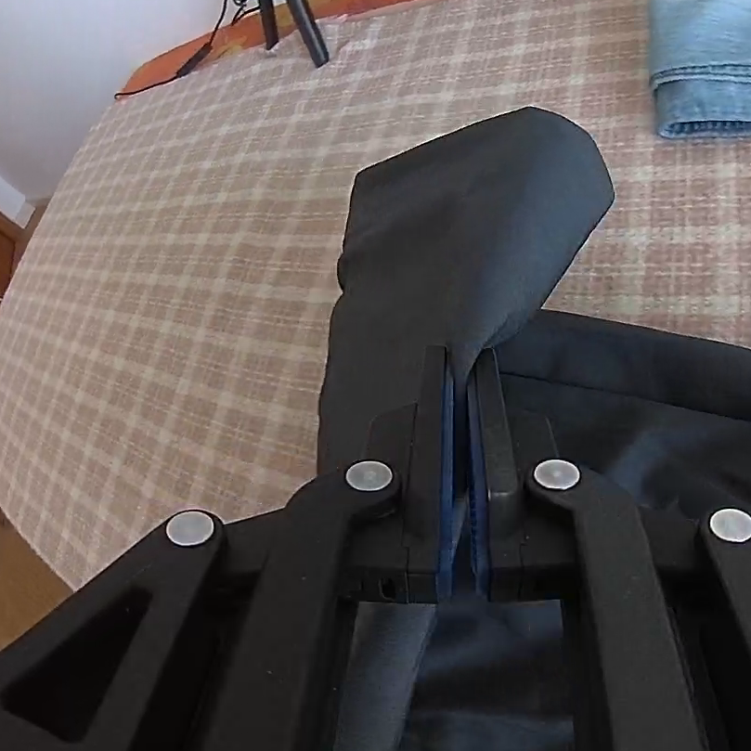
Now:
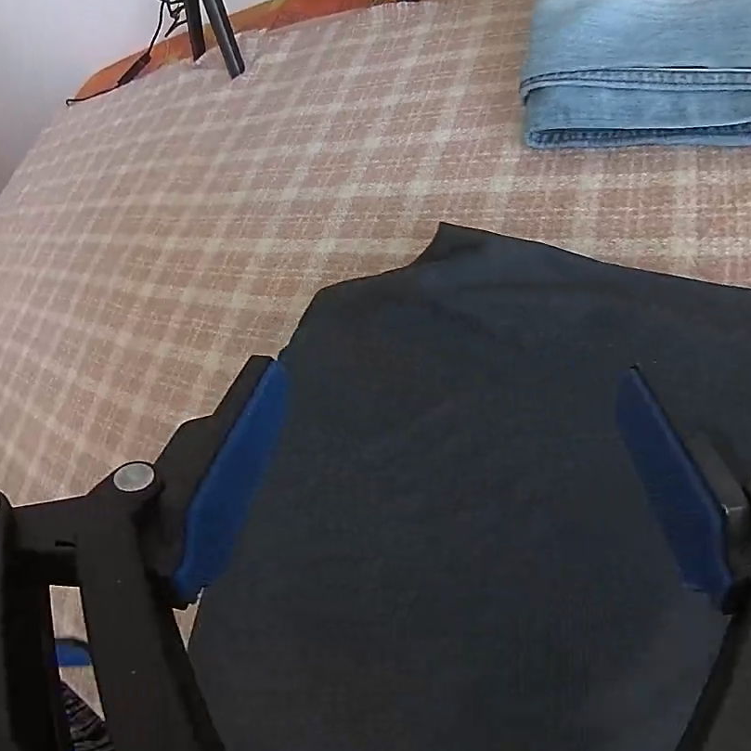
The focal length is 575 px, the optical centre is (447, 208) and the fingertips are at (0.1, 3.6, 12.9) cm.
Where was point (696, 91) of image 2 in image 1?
out of view
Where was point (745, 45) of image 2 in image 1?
out of view
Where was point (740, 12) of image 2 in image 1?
out of view
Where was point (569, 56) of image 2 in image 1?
[698, 50]
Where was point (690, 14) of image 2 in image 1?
out of view
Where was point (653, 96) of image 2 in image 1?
out of view
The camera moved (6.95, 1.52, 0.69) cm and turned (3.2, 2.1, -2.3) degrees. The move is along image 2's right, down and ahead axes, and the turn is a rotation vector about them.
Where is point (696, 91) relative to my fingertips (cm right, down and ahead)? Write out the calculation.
Match in image 1: out of view, so can't triangulate
Depth ≈ 27.6 cm
Right of the camera ≈ 13.0 cm
Down from the camera ≈ -6.1 cm
From the fingertips = (right, down, depth) - fingertips = (13.0, -6.1, 27.6) - (0.1, 3.6, 12.9) = (12.9, -9.7, 14.7) cm
If I closed now, would that point be between the fingertips? no
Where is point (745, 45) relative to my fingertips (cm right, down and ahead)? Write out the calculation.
Match in image 1: out of view, so can't triangulate
Depth ≈ 26.8 cm
Right of the camera ≈ 15.9 cm
Down from the camera ≈ -8.7 cm
From the fingertips = (right, down, depth) - fingertips = (15.9, -8.7, 26.8) - (0.1, 3.6, 12.9) = (15.8, -12.3, 13.9) cm
If I closed now, would that point be between the fingertips? no
